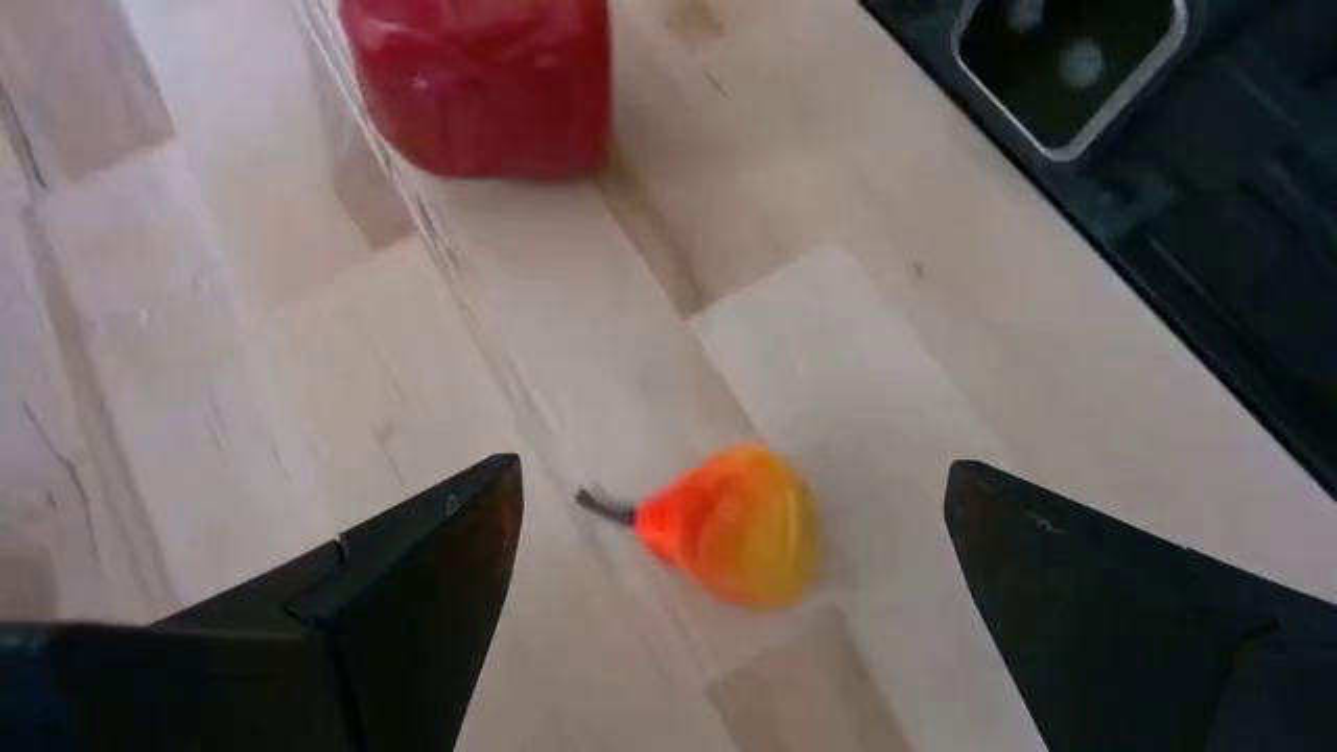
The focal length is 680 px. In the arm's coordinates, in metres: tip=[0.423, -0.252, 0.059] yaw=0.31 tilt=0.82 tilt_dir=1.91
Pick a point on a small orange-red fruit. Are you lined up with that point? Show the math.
Small orange-red fruit: at (719, 521)
Going straight down, the gripper lands at: (732, 520)
Gap right in the picture ≈ -0.003 m
Gap up in the picture ≈ 0.000 m
Picture right, in the arm's axes = (cos(yaw), sin(yaw)) = (cos(0.31), sin(0.31)) = (0.952, 0.305)
Picture up, in the arm's axes = (-sin(yaw), cos(yaw)) = (-0.305, 0.952)
Move = gap right × picture right + gap up × picture up = -0.003 × (0.952, 0.305) + 0.000 × (-0.305, 0.952) = (-0.003, -0.001) m
Target = tip + move = (0.423, -0.252) + (-0.003, -0.001) = (0.420, -0.253) m
Distance to move = √((-0.003)² + (-0.001)²) = 0.003 m
Lined up (within 0.02 m)? 0.003 < 0.02, so yes
